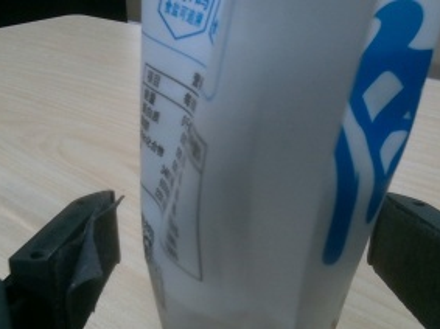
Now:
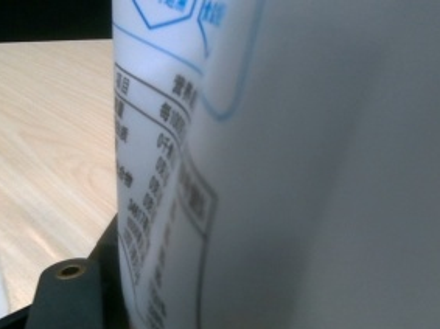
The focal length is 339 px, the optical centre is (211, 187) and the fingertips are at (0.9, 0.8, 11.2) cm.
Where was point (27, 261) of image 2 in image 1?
[3, 239]
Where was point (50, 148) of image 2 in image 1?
[13, 128]
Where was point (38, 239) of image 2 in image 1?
[12, 216]
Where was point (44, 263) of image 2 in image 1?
[21, 237]
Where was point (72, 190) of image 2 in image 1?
[42, 163]
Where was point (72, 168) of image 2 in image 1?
[39, 143]
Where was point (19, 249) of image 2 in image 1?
out of view
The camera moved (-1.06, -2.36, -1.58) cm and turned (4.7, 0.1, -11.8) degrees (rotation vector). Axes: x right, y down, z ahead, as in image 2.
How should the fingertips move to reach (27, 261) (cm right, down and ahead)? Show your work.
Same point in image 1: (3, 239)
Lens distortion: small
With the camera's turn undone = (3, 239) rotated by (-4.7, -0.1, 11.8) degrees = (-9, 223)
Shift in y = 223 − 261 = -38 px
Pixels from centre = 223 − 187 = 36 px
Depth = (focal length × move down − pixels from centre × move ahead) / shift = (339 × (-2.36) − 36 × (-1.58)) / (-38) = (-800.04 − (-56.88)) / (-38) = -743.16 / (-38) = 19.6 cm
Right of the camera ≈ -10.8 cm
Down from the camera ≈ 4.3 cm
From the fingertips = (right, down, depth) − fingertips = (-10.8, 4.3, 19.6) − (0.9, 0.8, 11.2) = (-11.7, 3.5, 8.4) cm
Is that point where the fingertips would close? no
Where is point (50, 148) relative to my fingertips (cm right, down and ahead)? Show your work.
Same point in image 1: (13, 128)
Lens distortion: small
With the camera's turn undone = (13, 128) rotated by (-4.7, -0.1, 11.8) degrees = (28, 118)
Shift in y = 118 − 148 = -30 px
Pixels from centre = 118 − 187 = -69 px
Depth = (focal length × move down − pixels from centre × move ahead) / shift = (339 × (-2.36) − (-69) × (-1.58)) / (-30) = (-800.04 − 109.02) / (-30) = -909.06 / (-30) = 30.3 cm
Right of the camera ≈ -14.5 cm
Down from the camera ≈ -3.6 cm
From the fingertips = (right, down, depth) − fingertips = (-14.5, -3.6, 30.3) − (0.9, 0.8, 11.2) = (-15.4, -4.4, 19.1) cm
Is that point where the fingertips would close? no
